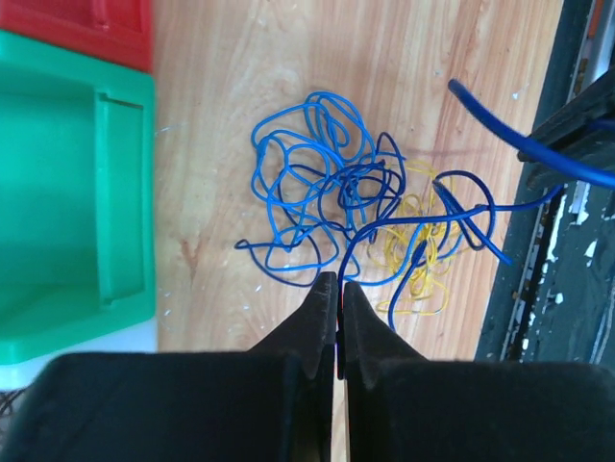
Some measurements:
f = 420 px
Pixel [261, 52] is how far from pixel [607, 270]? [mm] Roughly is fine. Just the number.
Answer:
292
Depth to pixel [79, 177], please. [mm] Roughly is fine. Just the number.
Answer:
231
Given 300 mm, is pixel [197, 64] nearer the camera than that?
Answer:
yep
